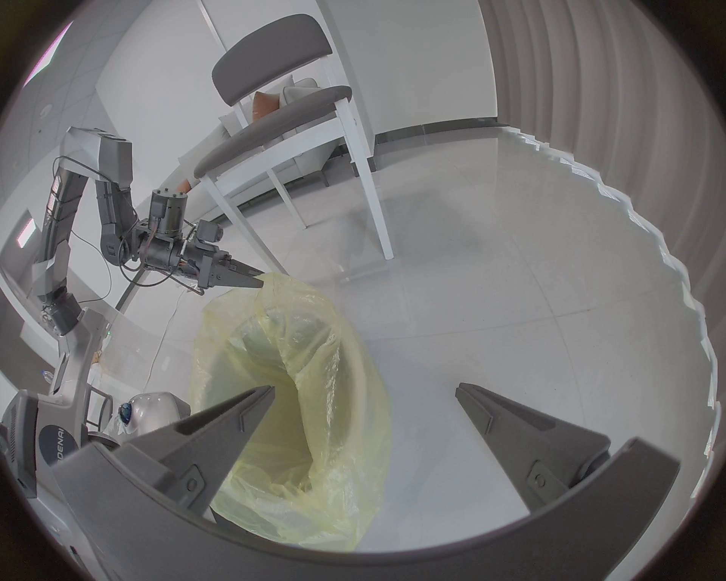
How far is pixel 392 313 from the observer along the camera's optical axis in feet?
1.536

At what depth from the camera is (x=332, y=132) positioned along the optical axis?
316mm

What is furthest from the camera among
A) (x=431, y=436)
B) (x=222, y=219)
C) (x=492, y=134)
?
(x=222, y=219)

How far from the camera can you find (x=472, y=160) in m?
0.860

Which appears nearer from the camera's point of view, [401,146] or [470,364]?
[470,364]

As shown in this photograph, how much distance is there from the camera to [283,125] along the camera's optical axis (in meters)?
0.279

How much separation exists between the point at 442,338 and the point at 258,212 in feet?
4.950

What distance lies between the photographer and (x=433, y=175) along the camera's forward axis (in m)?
0.845

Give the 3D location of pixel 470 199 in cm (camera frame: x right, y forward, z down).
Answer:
(40.9, 64.8, -34.4)

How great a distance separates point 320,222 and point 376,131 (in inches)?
48.64

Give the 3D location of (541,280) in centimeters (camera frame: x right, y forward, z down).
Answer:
(44.0, 38.0, -2.6)

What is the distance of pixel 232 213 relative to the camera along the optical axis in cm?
41.6

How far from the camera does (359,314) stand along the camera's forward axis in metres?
0.497

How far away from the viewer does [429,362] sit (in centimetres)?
37.1

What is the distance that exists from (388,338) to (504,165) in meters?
1.040

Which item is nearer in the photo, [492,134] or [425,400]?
[425,400]

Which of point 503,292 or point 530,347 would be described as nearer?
point 530,347

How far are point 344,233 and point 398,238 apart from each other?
22.7 centimetres

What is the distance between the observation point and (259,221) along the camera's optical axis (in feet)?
3.874

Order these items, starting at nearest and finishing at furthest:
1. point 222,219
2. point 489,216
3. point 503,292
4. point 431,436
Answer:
point 431,436 → point 503,292 → point 489,216 → point 222,219

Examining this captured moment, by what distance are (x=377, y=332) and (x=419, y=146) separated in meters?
1.435

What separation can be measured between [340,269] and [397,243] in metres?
0.203

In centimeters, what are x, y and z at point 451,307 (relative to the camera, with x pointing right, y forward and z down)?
(20.2, 42.6, 3.8)
